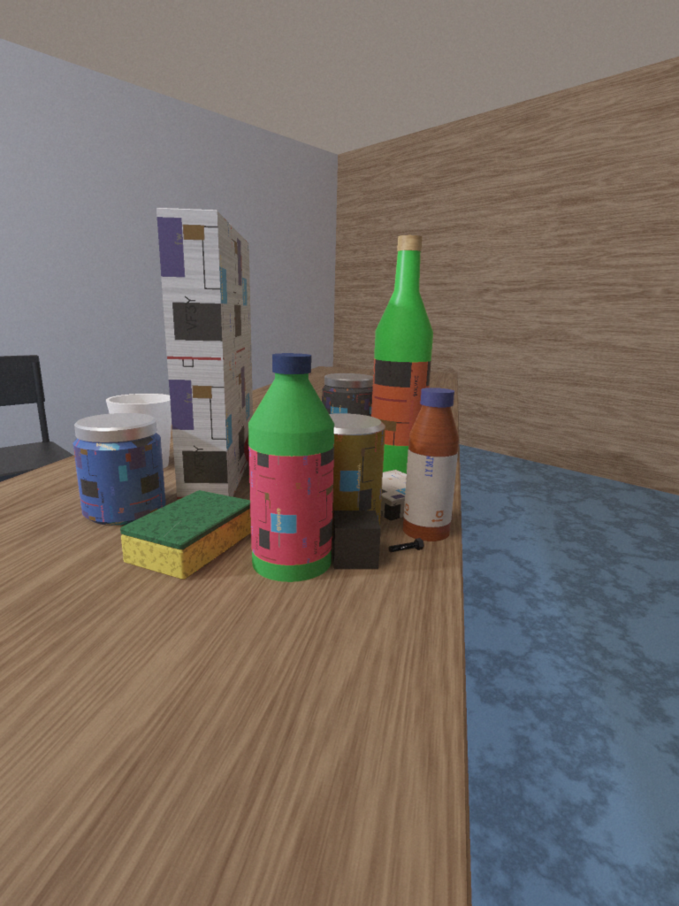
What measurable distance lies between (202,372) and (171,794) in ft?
1.201

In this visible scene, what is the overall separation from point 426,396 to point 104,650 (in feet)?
1.034

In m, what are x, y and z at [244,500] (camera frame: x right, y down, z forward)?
(-0.091, 0.045, 0.461)

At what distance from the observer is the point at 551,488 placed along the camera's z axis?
10.307 ft

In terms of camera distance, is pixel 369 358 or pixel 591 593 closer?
pixel 591 593

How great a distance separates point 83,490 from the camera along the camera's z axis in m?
0.467

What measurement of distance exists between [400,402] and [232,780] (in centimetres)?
47.5

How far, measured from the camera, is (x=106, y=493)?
460 millimetres

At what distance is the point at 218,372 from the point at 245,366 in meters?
0.154

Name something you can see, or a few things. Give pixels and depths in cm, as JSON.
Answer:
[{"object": "sponge", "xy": [186, 533], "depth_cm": 38.9}]

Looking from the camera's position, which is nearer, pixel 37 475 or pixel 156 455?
pixel 156 455

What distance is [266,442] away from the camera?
1.170 feet

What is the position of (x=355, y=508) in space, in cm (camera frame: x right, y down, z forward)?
(1.5, 5.1, 44.1)

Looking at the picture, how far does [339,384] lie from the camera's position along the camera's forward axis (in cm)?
74.3

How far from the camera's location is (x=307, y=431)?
0.354 metres

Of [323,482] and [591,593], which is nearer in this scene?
[323,482]

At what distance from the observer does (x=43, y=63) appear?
288.2 centimetres

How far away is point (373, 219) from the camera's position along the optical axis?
14.428 feet
